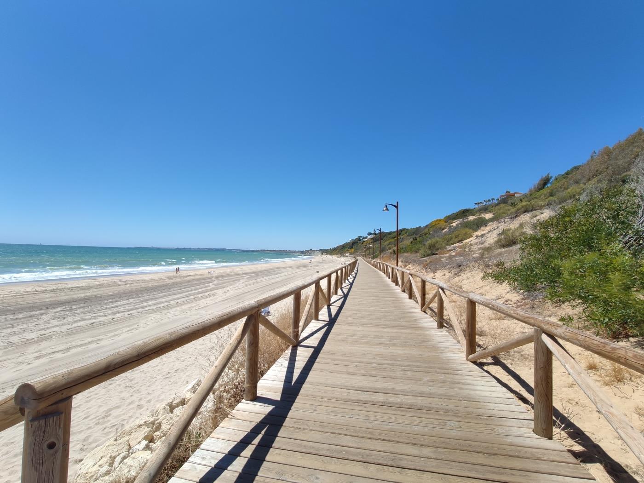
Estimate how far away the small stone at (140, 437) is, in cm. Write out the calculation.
Opposite edges: (128, 440), (153, 431)
Physical span ~ 34.3 cm
Apparent span = sqrt((153 - 128)**2 + (440 - 431)**2) = 27 px
Focal length ~ 280 px
Depth = focal length * physical span / apparent span = 280 * 34.3 / 27 = 355.7 cm
